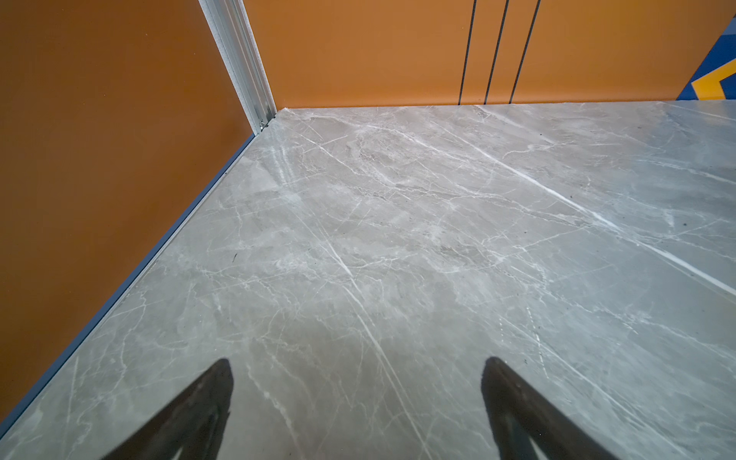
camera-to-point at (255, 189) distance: 11.8 inches.
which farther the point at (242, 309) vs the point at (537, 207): The point at (537, 207).
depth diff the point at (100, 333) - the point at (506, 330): 1.2 inches.
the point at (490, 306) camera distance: 7.1 inches.
